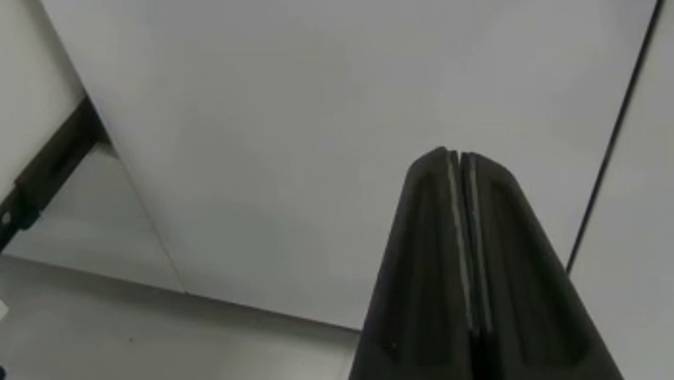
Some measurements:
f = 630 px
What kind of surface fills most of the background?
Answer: Plain, pale grey or white panels
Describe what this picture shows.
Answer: Two dark gripper fingers, held together, point toward large pale panels with a thin dark gap on the right, and part of a black bar-like object shows at the left edge.
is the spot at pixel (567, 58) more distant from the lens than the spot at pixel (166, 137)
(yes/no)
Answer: No
